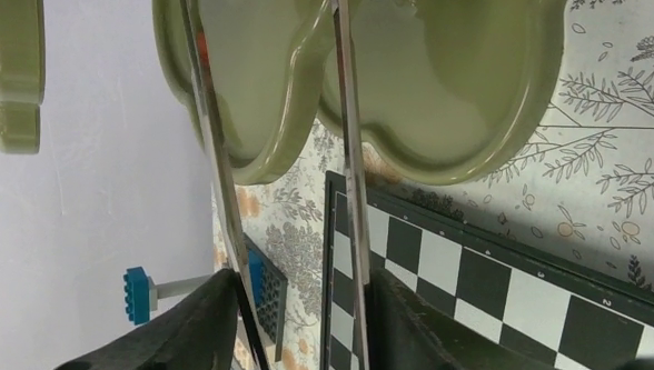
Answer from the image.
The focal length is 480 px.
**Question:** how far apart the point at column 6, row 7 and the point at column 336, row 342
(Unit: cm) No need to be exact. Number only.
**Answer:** 38

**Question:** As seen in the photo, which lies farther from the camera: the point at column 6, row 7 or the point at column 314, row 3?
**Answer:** point at column 314, row 3

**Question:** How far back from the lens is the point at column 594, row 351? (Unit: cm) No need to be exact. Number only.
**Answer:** 24

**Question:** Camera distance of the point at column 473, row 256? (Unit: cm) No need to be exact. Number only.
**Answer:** 30

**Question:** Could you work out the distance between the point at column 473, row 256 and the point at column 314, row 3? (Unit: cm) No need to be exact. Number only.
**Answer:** 18

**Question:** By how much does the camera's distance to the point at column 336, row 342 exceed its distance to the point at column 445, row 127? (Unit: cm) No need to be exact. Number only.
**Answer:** 12

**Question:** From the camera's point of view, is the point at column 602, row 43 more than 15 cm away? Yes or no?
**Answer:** Yes.

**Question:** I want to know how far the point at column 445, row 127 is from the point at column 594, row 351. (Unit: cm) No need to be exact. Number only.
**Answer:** 16

